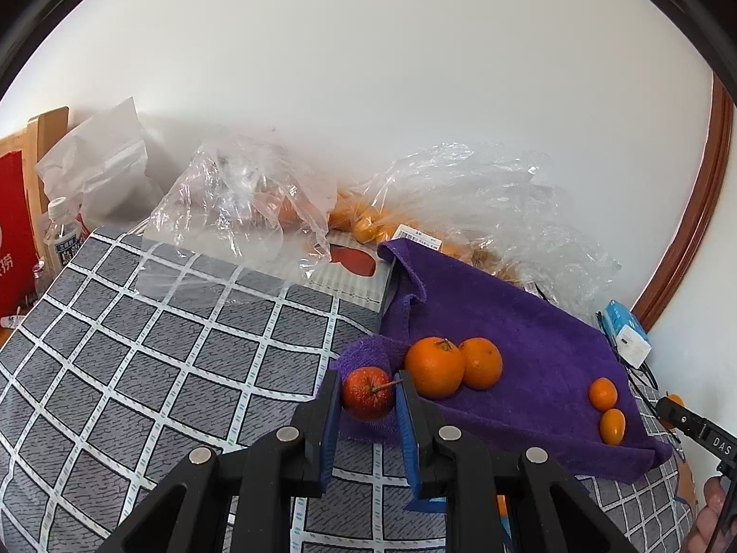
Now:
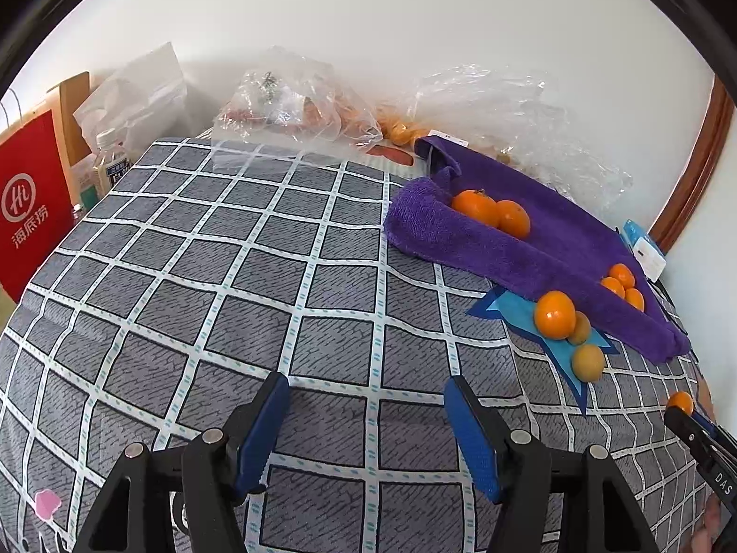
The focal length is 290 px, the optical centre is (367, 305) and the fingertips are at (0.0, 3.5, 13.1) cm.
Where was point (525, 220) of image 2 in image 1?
[497, 363]
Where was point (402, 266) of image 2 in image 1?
[335, 453]
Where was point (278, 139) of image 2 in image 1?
[215, 248]
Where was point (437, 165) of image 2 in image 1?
[400, 278]
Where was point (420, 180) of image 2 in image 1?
[368, 335]
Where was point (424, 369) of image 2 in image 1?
out of view
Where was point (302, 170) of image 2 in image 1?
[233, 301]
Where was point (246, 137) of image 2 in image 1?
[180, 244]
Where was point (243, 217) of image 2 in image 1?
[159, 373]
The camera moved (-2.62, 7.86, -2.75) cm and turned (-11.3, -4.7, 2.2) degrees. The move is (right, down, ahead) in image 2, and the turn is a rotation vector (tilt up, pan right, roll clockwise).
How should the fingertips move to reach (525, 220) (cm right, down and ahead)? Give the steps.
In image 1: (497, 363)
Lens distortion: too large to triangulate
Depth by eye ≈ 22.7 cm
Right of the camera ≈ 14.4 cm
Down from the camera ≈ -7.8 cm
Offset = (right, down, depth) − fingertips = (14.4, -7.8, 22.7) − (0.0, 3.5, 13.1) = (14.4, -11.3, 9.6) cm
If I closed now, would that point be between the fingertips? no
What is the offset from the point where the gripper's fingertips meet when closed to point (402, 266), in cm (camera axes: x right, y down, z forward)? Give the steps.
In image 1: (335, 453)
Lens distortion: too large to triangulate
Depth by eye ≈ 18.7 cm
Right of the camera = (x − centre x) × depth ÷ focal length = (402 − 367) × 18.7 ÷ 290 = 2.3 cm
Down from the camera = (y − centre y) × depth ÷ focal length = (266 − 305) × 18.7 ÷ 290 = -2.5 cm
Offset = (right, down, depth) − fingertips = (2.3, -2.5, 18.7) − (0.0, 3.5, 13.1) = (2.3, -6.0, 5.6) cm
If I closed now, would that point be between the fingertips? no
